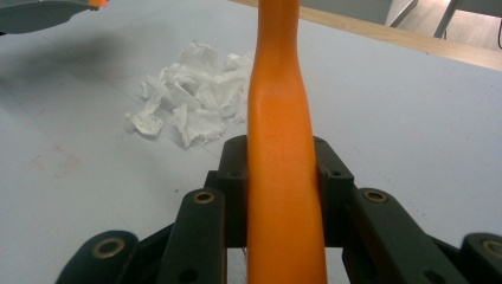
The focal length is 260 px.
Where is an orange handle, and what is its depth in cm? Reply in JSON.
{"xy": [287, 260], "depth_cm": 6.9}
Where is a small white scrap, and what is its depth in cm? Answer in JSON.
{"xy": [198, 90], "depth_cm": 27.3}
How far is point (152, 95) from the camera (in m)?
0.28
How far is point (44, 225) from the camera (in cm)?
20.2
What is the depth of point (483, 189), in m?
0.20
